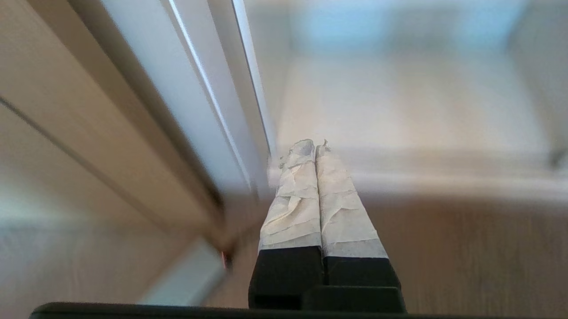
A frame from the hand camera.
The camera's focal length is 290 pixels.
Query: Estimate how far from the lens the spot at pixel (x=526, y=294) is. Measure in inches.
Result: approximately 25.9in
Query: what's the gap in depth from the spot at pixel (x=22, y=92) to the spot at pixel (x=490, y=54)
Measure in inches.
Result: approximately 24.2in
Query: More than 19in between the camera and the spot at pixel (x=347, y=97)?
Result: yes
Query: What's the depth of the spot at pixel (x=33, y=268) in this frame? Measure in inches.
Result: approximately 31.4in
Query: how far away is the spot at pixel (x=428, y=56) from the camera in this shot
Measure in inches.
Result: approximately 39.2in
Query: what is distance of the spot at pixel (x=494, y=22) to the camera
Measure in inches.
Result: approximately 36.9in
